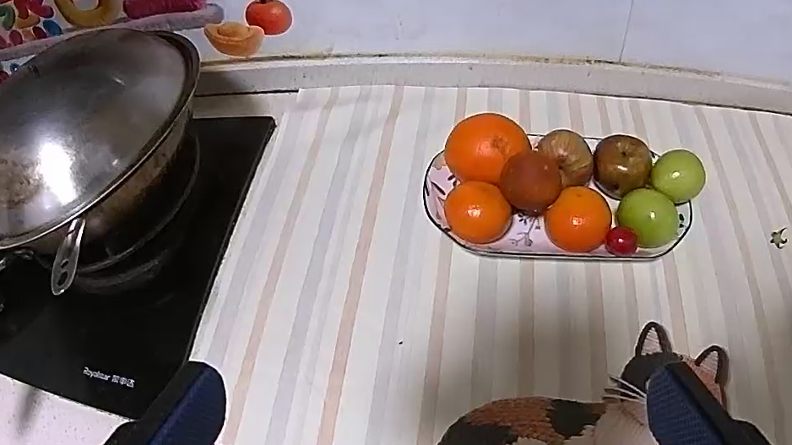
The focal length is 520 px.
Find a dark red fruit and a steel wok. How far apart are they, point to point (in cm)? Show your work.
Dark red fruit: pixel (529, 182), depth ≈ 44.5 cm
Steel wok: pixel (80, 144), depth ≈ 37.2 cm
Difference in the image plane ≈ 39.3 cm
Depth difference = 44.5 - 37.2 = 7.3 cm
Total distance = sqrt(difference in the image plane^2 + depth difference^2) = sqrt(39.3^2 + 7.3^2) = 40.0 cm
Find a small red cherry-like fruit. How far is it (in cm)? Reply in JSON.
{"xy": [622, 239], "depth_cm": 44.4}
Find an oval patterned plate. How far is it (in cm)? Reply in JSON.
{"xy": [671, 243], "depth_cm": 45.8}
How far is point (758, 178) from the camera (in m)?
0.538
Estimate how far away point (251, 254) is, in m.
0.506
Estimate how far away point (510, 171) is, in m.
0.450
